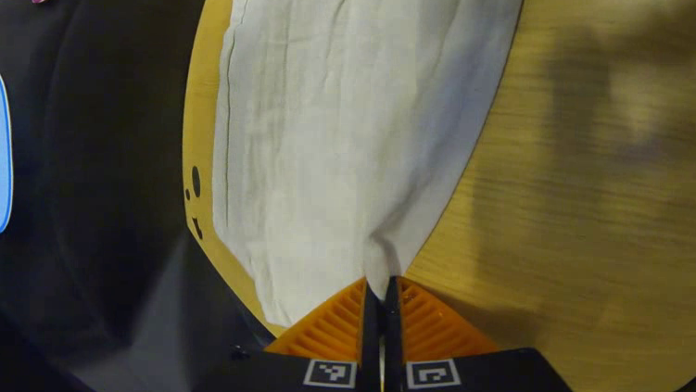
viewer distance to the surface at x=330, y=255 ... 182 millimeters.
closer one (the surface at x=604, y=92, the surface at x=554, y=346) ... The surface at x=604, y=92.
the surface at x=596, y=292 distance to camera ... 78 millimeters.
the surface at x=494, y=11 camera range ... 86 millimeters.
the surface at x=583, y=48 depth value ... 67 millimeters.
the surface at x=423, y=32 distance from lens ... 110 millimeters.
